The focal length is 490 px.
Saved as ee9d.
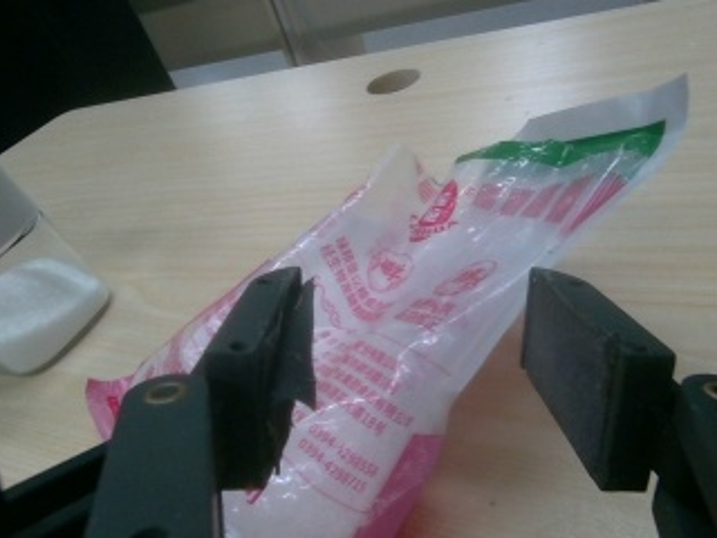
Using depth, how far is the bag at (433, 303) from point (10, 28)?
The distance is about 135.3cm.
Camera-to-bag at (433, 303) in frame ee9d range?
Maybe 14.2cm.
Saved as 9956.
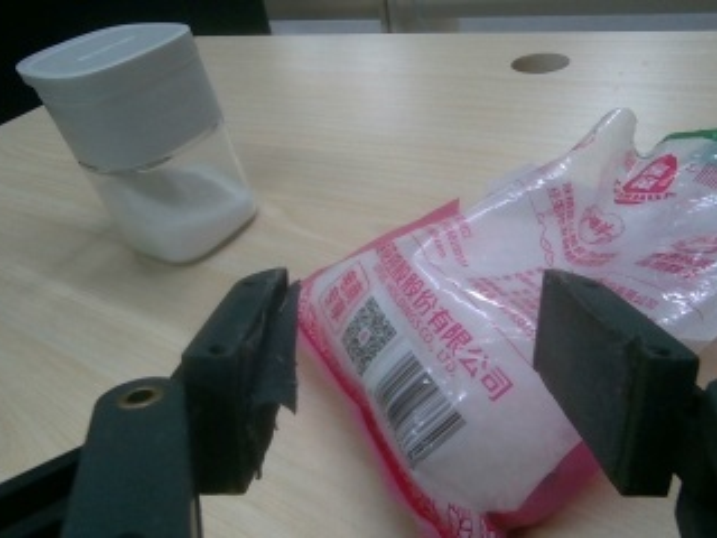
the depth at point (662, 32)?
42.8cm or so.
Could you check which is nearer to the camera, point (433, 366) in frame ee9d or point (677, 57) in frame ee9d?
Going with point (433, 366) in frame ee9d.
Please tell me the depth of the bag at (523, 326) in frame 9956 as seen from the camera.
Depth: 13.9cm.
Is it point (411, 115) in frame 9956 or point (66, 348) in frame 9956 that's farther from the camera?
I think point (411, 115) in frame 9956.
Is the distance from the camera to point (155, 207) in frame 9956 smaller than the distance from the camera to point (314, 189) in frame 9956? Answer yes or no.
Yes.
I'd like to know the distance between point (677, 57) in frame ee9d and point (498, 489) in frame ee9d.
Looks like 31.6cm.
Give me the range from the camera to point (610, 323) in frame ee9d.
Close to 7.5cm.
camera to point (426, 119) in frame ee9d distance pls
About 35.9cm.
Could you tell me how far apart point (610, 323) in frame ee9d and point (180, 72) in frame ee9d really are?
I get 220.2cm.
